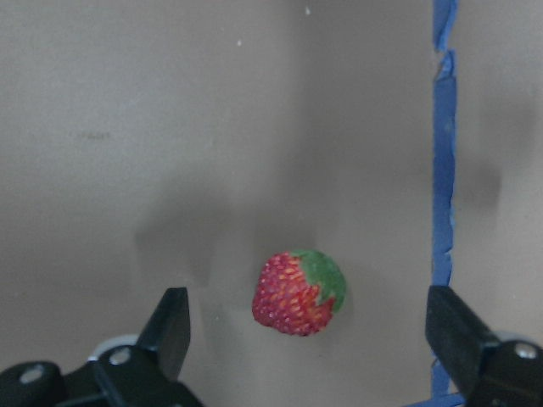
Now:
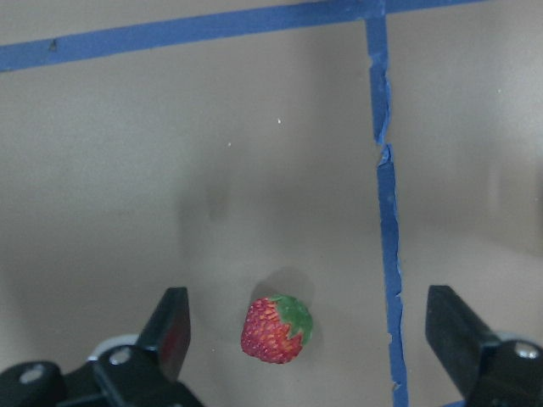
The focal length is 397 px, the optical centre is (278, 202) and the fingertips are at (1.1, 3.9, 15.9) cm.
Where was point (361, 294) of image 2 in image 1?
[402, 250]
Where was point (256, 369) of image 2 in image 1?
[272, 342]
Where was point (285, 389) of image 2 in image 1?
[305, 366]
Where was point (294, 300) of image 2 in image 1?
[323, 256]
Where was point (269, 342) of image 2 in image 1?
[292, 309]
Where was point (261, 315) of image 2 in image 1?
[281, 274]
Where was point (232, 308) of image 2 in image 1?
[242, 265]
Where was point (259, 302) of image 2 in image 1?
[277, 258]
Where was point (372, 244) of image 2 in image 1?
[419, 188]
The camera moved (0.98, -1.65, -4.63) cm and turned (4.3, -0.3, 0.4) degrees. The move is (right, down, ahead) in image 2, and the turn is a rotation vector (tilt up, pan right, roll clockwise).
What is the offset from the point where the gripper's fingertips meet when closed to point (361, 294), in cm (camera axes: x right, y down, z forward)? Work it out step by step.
Same point in image 1: (402, 250)
Lens distortion: small
Corrected for the turn = (402, 250) rotated by (-4.3, 0.3, -0.4) degrees = (406, 280)
Shift in x = 406 - 361 = 45 px
Pixels from centre = 406 - 278 = 128 px
Depth = (focal length × move right - pixels from centre × move ahead) / shift = (397 × 0.98 - 128 × (-4.63)) / 45 = (389.06 - (-592.64)) / 45 = 981.7 / 45 = 21.8 cm
Right of the camera = (x - centre x) × depth / focal length = (361 - 278) × 21.8 / 397 = 4.6 cm
Down from the camera = (y - centre y) × depth / focal length = (294 - 202) × 21.8 / 397 = 5.1 cm
Offset = (right, down, depth) - fingertips = (4.6, 5.1, 21.8) - (1.1, 3.9, 15.9) = (3.5, 1.2, 5.9) cm
If I closed now, would that point be between the fingertips? no
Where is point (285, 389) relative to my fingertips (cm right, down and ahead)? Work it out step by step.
Same point in image 1: (305, 366)
Lens distortion: small
Corrected for the turn = (305, 366) rotated by (-4.3, 0.3, -0.4) degrees = (309, 402)
Shift in x = 309 - 285 = 24 px
Pixels from centre = 309 - 278 = 31 px
Depth = (focal length × move right - pixels from centre × move ahead) / shift = (397 × 0.98 - 31 × (-4.63)) / 24 = (389.06 - (-143.53)) / 24 = 532.59 / 24 = 22.2 cm
Right of the camera = (x - centre x) × depth / focal length = (285 - 278) × 22.2 / 397 = 0.4 cm
Down from the camera = (y - centre y) × depth / focal length = (389 - 202) × 22.2 / 397 = 10.5 cm
Offset = (right, down, depth) - fingertips = (0.4, 10.5, 22.2) - (1.1, 3.9, 15.9) = (-0.7, 6.6, 6.3) cm
If I closed now, would that point be between the fingertips? no
